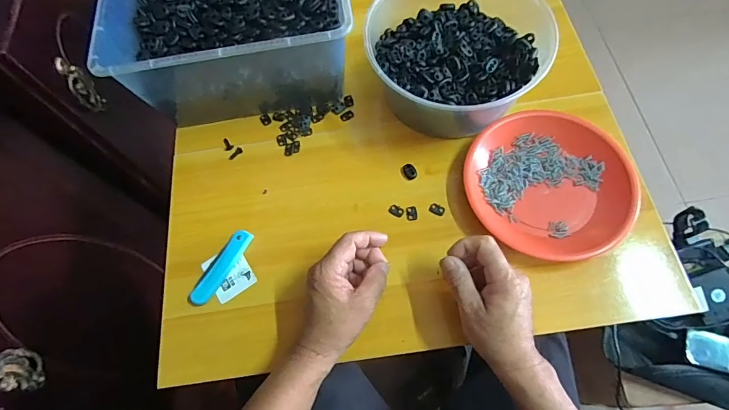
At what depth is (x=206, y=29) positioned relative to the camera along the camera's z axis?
0.534 m

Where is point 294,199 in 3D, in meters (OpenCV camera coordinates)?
(-0.089, -0.008, 0.520)

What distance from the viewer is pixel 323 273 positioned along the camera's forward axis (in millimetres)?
400

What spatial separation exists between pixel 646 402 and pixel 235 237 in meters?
0.691

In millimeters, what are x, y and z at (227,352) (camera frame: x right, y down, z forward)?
(-151, 162, 446)

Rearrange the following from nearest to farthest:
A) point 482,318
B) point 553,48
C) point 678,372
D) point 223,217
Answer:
1. point 482,318
2. point 553,48
3. point 223,217
4. point 678,372

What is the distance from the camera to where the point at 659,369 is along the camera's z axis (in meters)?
0.622

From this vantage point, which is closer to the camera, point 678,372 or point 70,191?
point 70,191

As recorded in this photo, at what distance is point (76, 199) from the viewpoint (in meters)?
0.558

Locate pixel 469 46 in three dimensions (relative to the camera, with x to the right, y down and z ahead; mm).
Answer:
(134, -202, 518)

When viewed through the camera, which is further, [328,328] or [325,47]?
[325,47]

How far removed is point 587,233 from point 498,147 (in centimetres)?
14.8

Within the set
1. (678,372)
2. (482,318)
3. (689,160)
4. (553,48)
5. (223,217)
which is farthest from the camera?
(689,160)

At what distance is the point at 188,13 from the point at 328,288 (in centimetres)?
42.4

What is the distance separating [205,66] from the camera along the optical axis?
1.628 ft

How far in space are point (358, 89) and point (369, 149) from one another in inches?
4.17

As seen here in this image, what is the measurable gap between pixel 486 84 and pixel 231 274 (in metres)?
0.382

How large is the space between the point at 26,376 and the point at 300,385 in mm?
319

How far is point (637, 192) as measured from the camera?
471mm

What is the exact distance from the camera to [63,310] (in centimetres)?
58.4

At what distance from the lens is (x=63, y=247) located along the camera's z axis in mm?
584

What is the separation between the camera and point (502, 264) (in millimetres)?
385
